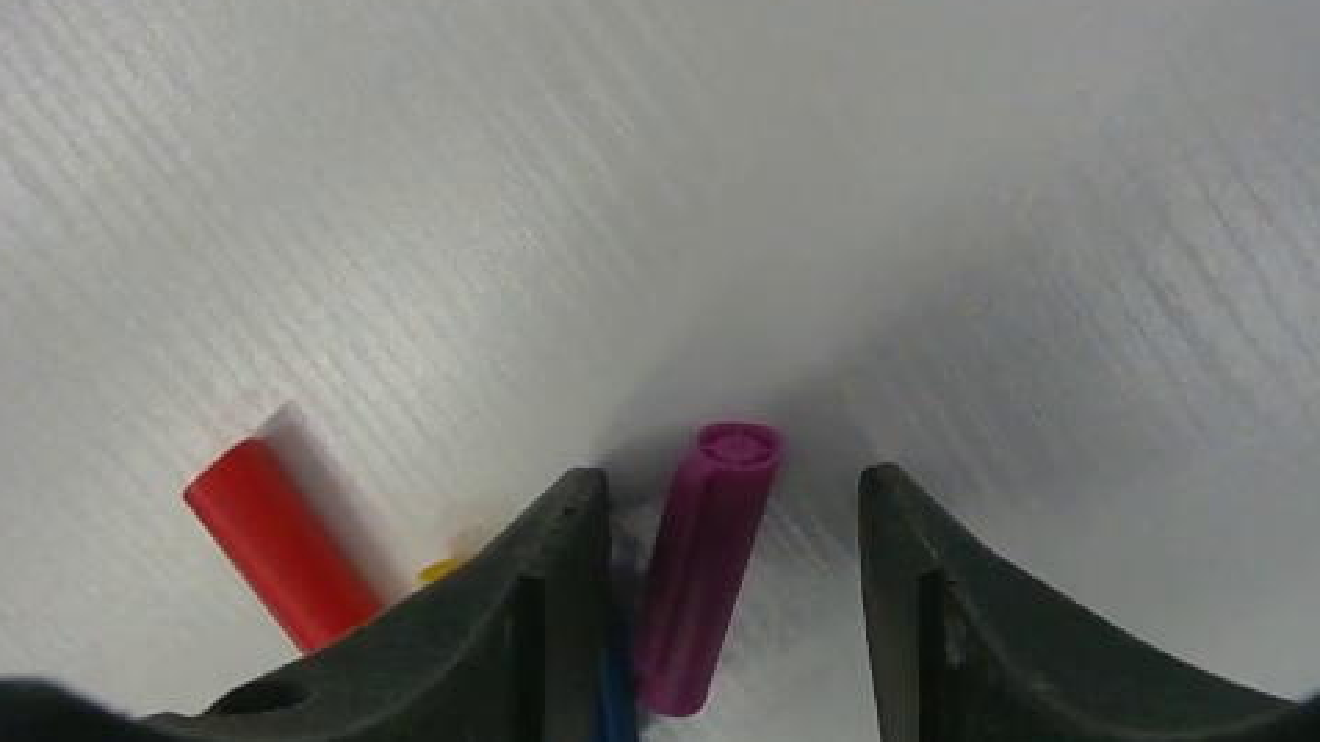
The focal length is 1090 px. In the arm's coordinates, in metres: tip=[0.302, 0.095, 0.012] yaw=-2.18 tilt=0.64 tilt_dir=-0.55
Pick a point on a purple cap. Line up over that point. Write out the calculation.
Purple cap: pixel (701, 582)
Spot straight below the gripper: (732, 489)
Offset right in the image ≈ -0.004 m
Offset up in the image ≈ -0.010 m
Image right, in the arm's axes = (cos(yaw), sin(yaw)) = (cos(-2.18), sin(-2.18)) = (-0.572, -0.820)
Image up, in the arm's axes = (-sin(yaw), cos(yaw)) = (0.820, -0.572)
Move = offset right · image right + offset up · image up = -0.004 · (-0.572, -0.820) + (-0.010) · (0.820, -0.572) = (-0.006, 0.009) m
Goal = tip + move = (0.302, 0.095) + (-0.006, 0.009) = (0.296, 0.104) m
Distance to move = √((-0.006)² + 0.009²) = 0.011 m
Lined up to begin with (within 0.02 m)? 0.011 < 0.02, so yes
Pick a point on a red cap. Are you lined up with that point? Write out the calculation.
Red cap: pixel (278, 544)
Spot straight below the gripper: (732, 489)
Offset right in the image ≈ -0.061 m
Offset up in the image ≈ -0.006 m
Image right, in the arm's axes = (cos(yaw), sin(yaw)) = (cos(-2.18), sin(-2.18)) = (-0.572, -0.820)
Image up, in the arm's axes = (-sin(yaw), cos(yaw)) = (0.820, -0.572)
Move = offset right · image right + offset up · image up = -0.061 · (-0.572, -0.820) + (-0.006) · (0.820, -0.572) = (0.030, 0.053) m
Goal = tip + move = (0.302, 0.095) + (0.030, 0.053) = (0.332, 0.148) m
Distance to move = √(0.030² + 0.053²) = 0.061 m
Lined up (within 0.02 m)? 0.061 ≥ 0.02, so no
